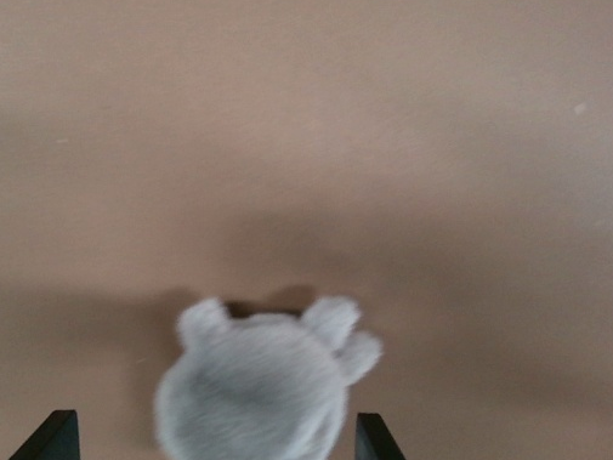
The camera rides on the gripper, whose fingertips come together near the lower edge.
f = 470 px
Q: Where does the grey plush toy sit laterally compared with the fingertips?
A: Should be 0.012 m right.
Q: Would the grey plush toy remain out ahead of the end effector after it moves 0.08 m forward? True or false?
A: False
